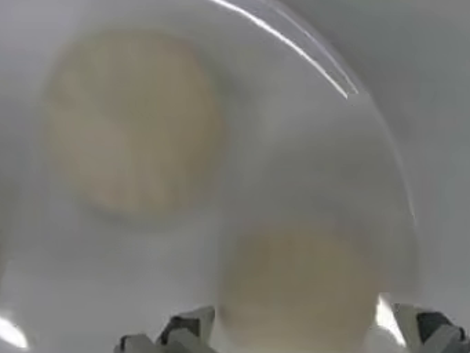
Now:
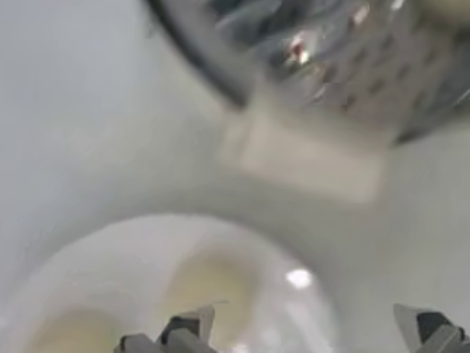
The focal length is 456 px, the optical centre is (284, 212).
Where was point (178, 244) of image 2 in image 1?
[49, 7]
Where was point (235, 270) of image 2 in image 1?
[178, 55]
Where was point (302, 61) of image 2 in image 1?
out of view
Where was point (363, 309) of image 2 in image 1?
[426, 113]
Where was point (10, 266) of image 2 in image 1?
out of view
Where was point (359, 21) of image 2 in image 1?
out of view
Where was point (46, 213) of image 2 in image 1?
out of view
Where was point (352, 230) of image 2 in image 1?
out of view
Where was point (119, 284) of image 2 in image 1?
out of view
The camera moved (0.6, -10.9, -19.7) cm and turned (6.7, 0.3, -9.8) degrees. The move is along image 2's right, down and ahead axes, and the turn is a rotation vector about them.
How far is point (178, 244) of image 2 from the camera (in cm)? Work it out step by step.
In image 1: (49, 7)
Lens distortion: small
With the camera's turn undone = (49, 7) rotated by (-6.7, -0.3, 9.8) degrees = (90, 33)
Disparity in y = 33 − 244 = -211 px
Pixels from centre = 33 − 212 = -179 px
Depth = (focal length × move down − pixels from centre × move ahead) / disparity = (456 × (-10.9) − (-179) × (-19.7)) / (-211) = (-4970.4 − 3526.3) / (-211) = -8496.7 / (-211) = 40.3 cm
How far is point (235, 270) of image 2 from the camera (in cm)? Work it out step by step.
In image 1: (178, 55)
Lens distortion: small
With the camera's turn undone = (178, 55) rotated by (-6.7, -0.3, 9.8) degrees = (202, 97)
Disparity in y = 97 − 270 = -173 px
Pixels from centre = 97 − 212 = -115 px
Depth = (focal length × move down − pixels from centre × move ahead) / disparity = (456 × (-10.9) − (-115) × (-19.7)) / (-173) = (-4970.4 − 2265.5) / (-173) = -7235.9 / (-173) = 41.8 cm
